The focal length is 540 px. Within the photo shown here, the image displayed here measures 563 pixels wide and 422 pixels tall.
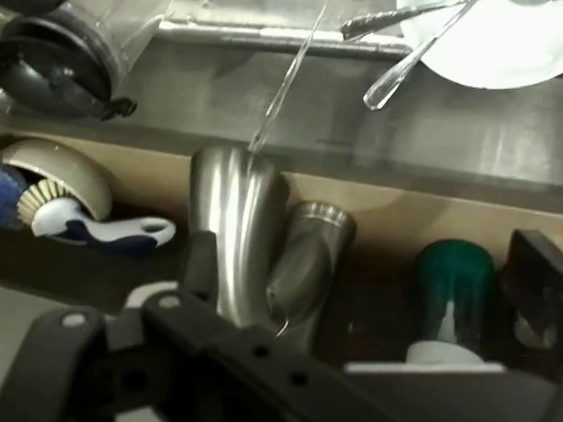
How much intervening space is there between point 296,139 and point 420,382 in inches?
16.72

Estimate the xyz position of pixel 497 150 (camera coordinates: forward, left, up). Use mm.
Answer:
(455, -181, 51)

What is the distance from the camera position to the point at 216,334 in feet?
0.330

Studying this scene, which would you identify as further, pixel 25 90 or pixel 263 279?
pixel 25 90

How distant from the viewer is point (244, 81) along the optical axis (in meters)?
0.566

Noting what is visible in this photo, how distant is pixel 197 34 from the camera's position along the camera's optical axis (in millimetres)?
581

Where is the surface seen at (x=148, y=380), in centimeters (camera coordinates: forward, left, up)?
(11.5, 2.9, -3.6)

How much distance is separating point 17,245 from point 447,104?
1.625 feet

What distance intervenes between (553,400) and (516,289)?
0.083 metres

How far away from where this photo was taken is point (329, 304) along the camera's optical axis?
52.7cm

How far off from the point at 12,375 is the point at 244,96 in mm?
489

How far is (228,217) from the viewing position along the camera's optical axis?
0.805 ft

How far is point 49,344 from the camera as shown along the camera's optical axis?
0.325 feet

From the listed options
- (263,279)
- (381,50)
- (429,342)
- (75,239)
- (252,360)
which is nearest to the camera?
(252,360)

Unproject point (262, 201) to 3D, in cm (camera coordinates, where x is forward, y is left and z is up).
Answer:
(25.4, 0.9, 0.5)

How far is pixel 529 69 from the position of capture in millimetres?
438

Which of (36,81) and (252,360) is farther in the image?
(36,81)

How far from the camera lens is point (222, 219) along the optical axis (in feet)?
0.804

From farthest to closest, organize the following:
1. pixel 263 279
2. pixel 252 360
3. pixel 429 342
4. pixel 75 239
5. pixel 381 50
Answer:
1. pixel 75 239
2. pixel 381 50
3. pixel 429 342
4. pixel 263 279
5. pixel 252 360

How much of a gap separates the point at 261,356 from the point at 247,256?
161 millimetres

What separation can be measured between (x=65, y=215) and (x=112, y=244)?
0.059 metres

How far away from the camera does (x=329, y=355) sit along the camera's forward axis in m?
0.505

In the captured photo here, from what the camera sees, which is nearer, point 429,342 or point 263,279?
point 263,279
